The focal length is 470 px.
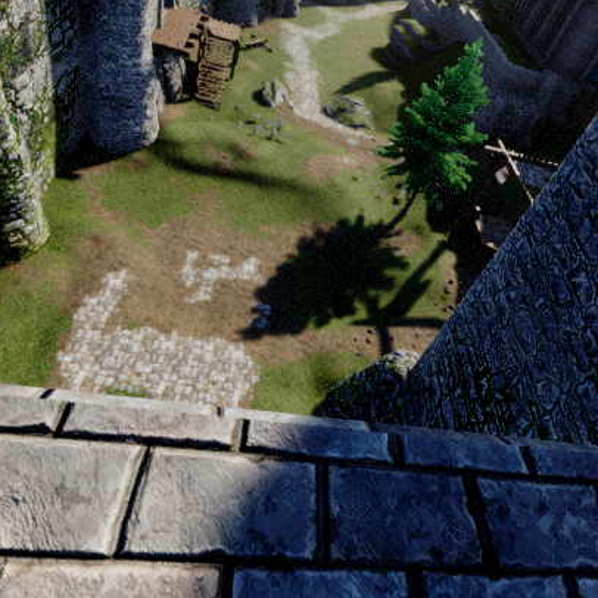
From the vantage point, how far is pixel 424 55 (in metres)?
47.0

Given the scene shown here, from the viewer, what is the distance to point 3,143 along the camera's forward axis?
56.6ft

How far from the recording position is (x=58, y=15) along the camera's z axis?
20.6 m

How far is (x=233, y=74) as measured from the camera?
36317mm

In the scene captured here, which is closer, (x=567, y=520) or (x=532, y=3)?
(x=567, y=520)

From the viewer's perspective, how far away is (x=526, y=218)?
9879 millimetres

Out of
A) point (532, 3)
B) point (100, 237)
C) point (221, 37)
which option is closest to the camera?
point (100, 237)

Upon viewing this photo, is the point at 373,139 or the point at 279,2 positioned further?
the point at 279,2

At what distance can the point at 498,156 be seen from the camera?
77.9ft

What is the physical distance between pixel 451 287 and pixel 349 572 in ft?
86.1

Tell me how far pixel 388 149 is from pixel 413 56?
90.2 feet

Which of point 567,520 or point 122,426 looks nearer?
point 122,426

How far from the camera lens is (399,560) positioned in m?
1.03

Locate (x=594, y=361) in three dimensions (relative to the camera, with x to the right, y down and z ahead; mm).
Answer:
(4931, 1015, 7600)

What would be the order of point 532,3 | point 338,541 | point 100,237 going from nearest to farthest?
point 338,541, point 100,237, point 532,3

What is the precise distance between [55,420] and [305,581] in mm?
595

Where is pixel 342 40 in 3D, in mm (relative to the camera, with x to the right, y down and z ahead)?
(4900, -29031, 49483)

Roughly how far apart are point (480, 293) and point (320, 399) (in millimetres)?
10469

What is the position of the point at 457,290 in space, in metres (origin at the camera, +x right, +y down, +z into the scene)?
(8.93, -0.56, 25.80)

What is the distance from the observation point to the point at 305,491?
1.07m

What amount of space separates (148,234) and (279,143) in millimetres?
12234

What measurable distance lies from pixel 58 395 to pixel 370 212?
28.8 m

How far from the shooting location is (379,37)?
5328 centimetres
